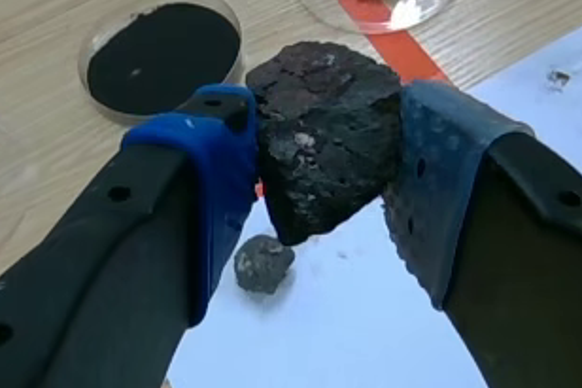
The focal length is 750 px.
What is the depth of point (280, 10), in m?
0.404
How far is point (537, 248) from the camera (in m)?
0.095
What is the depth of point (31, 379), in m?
0.069
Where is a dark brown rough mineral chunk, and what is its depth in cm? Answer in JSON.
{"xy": [329, 135], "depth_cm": 12.6}
